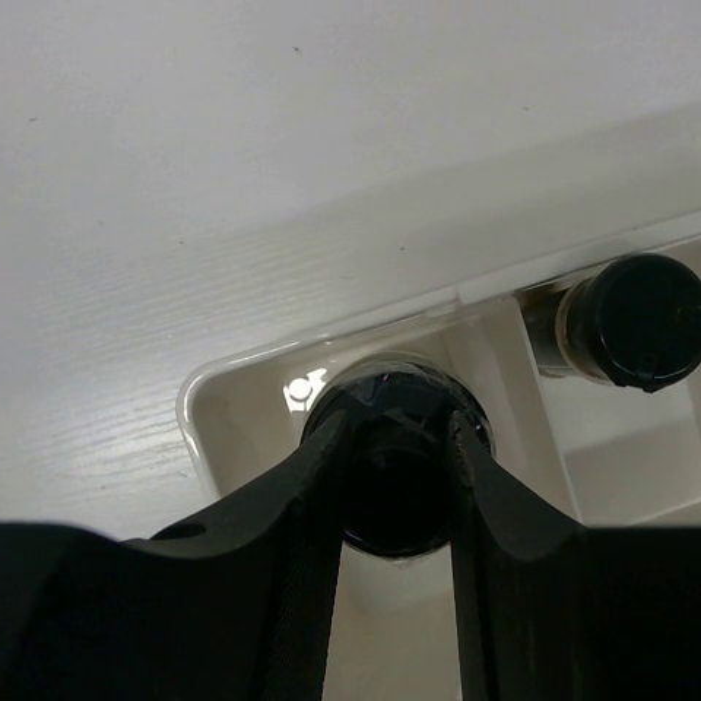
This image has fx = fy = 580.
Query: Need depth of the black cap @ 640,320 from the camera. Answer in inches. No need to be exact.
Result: Roughly 7 inches.
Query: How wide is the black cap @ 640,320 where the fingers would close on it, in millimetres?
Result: Roughly 40 millimetres.
